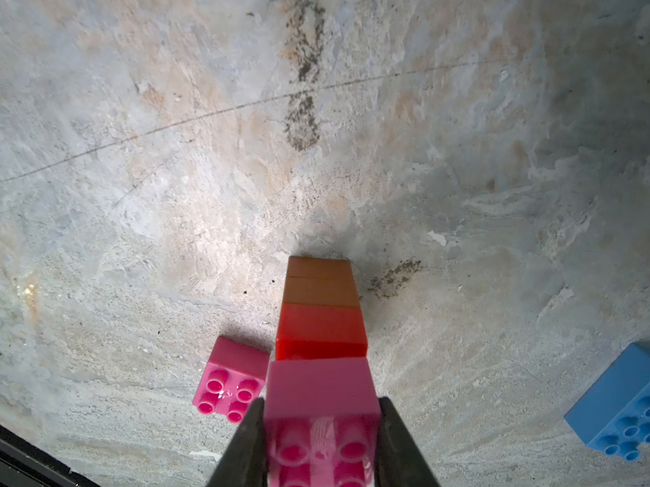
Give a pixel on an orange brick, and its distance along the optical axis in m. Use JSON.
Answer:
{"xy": [320, 285], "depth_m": 0.133}

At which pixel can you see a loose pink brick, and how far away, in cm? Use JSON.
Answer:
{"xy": [231, 382], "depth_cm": 15.7}

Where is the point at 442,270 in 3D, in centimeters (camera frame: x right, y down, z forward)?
(6.2, 1.3, 16.2)

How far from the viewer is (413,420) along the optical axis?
20.2 centimetres

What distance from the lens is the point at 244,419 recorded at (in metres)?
0.083

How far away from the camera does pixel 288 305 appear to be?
11.9 centimetres

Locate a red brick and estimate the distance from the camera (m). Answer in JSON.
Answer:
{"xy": [320, 329], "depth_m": 0.109}

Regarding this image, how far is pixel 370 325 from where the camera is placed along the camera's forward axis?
172 mm

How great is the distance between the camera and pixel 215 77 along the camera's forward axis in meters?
0.120

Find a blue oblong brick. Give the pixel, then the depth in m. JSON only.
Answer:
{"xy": [635, 399], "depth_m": 0.175}

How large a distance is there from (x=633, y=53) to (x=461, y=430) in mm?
211

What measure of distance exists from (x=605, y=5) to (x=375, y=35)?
0.089 m

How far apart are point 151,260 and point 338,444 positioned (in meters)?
0.122

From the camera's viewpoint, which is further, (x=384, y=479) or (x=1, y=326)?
(x=1, y=326)

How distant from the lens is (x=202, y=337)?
0.169m

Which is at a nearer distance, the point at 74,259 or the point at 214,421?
the point at 74,259

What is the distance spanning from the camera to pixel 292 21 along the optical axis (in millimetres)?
114

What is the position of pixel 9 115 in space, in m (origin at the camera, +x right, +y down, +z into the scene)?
(-0.132, -0.050, 0.122)

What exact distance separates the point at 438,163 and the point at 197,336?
0.152 metres

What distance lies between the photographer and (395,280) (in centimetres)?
16.2

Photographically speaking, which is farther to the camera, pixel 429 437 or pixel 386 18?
pixel 429 437
